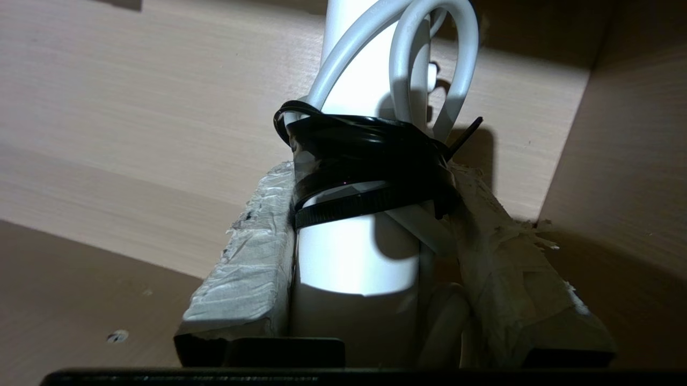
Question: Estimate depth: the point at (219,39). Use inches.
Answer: 7.9 inches.

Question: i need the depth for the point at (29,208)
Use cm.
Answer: 24.2 centimeters.

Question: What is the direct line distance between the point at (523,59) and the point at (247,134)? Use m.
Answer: 0.158 meters.

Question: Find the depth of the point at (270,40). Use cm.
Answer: 19.7 centimeters.

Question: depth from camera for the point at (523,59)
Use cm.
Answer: 17.8 centimeters.

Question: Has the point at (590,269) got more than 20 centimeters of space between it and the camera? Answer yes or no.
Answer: No.

